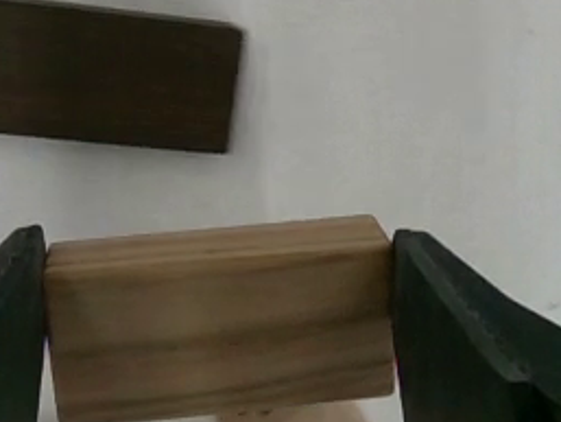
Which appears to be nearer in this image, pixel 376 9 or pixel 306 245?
pixel 306 245

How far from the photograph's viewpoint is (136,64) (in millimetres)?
186

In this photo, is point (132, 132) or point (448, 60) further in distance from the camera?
point (448, 60)

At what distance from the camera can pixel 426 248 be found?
0.435ft

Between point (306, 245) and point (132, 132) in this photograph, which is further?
point (132, 132)

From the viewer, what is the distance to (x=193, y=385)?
0.457 feet

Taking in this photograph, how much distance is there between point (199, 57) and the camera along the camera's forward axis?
189mm

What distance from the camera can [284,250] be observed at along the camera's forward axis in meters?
0.135

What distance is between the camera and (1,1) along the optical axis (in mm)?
175

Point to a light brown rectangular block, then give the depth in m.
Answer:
[221,331], 0.136 m

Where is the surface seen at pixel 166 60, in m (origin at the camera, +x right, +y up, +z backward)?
(-0.025, 0.033, -0.187)

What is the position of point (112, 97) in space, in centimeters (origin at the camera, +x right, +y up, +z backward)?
(-3.7, 2.5, -18.8)

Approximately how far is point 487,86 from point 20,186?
120 mm

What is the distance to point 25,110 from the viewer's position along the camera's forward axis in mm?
184

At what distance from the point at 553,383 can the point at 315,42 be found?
5.47 inches

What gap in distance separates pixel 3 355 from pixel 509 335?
6.0 centimetres

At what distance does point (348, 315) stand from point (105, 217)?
3.56 inches

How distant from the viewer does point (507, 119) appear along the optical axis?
227 mm

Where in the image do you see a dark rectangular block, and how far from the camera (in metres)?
(108, 77), 0.186 metres
